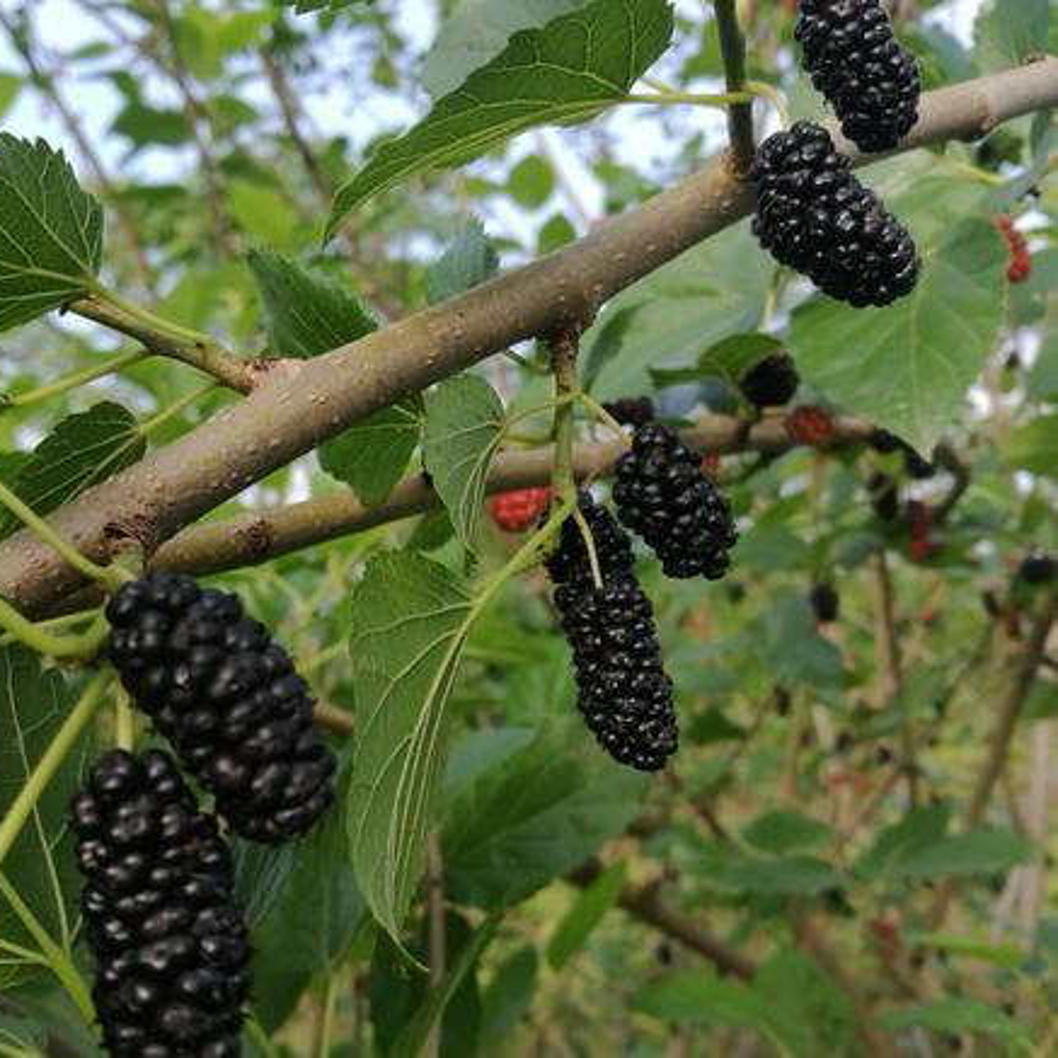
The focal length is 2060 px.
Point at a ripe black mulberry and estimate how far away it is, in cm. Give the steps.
Pixel: (158, 913)
Edges: (127, 754), (190, 1056)
Apparent size = sqrt((190 - 127)**2 + (1056 - 754)**2) = 309 px
Physical size ~ 2.8 cm
Depth = focal length * physical size / apparent size = 2060 * 2.8 / 309 = 18.7 cm
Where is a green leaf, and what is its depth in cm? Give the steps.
Pixel: (398, 717)
Edges: (383, 926), (412, 558)
Apparent size = sqrt((412 - 383)**2 + (926 - 558)**2) = 369 px
Physical size ~ 3.9 cm
Depth = focal length * physical size / apparent size = 2060 * 3.9 / 369 = 21.8 cm
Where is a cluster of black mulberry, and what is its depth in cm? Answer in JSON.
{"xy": [863, 105], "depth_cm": 25.2}
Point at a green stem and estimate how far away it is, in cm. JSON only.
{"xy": [13, 831], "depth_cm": 19.0}
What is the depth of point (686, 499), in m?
0.250
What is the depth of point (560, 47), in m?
0.228
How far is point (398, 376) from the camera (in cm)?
23.3
